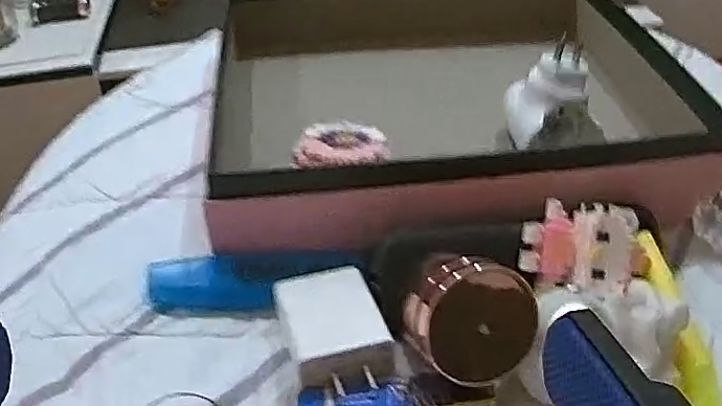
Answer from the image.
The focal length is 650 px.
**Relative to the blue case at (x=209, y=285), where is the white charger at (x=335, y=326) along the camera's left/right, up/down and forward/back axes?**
53 mm right; 8 mm down; 37 mm back

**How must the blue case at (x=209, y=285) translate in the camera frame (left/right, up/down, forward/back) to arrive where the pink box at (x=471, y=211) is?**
120 mm right; 32 mm up; 4 mm forward

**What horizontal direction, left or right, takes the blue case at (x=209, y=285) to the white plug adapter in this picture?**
Right

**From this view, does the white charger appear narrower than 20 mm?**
No

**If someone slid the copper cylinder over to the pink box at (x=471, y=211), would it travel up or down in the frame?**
Up

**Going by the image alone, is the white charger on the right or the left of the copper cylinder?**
Left

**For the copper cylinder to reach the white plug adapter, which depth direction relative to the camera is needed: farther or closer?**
Farther

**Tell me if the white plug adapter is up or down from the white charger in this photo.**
Up

